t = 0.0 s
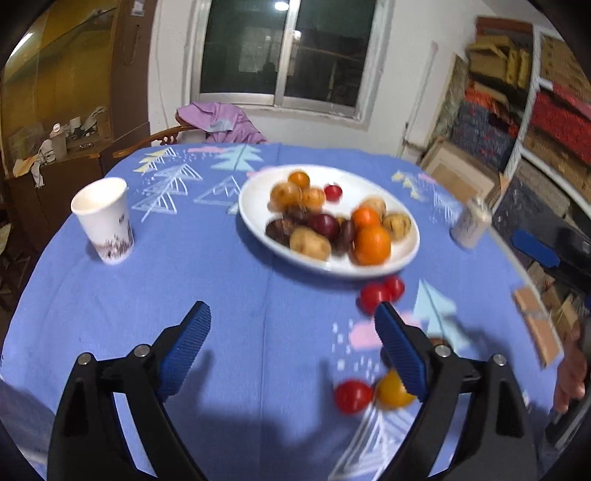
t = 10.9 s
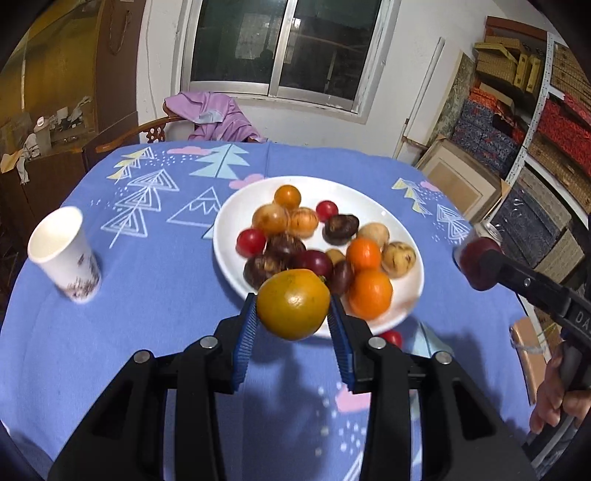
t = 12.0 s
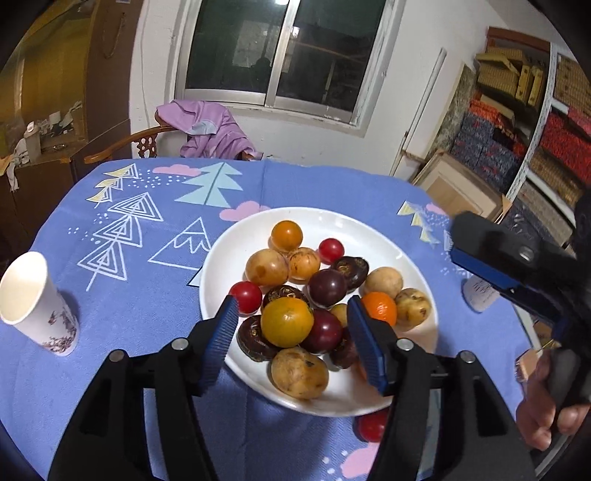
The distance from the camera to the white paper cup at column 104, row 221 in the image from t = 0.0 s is 7 inches.
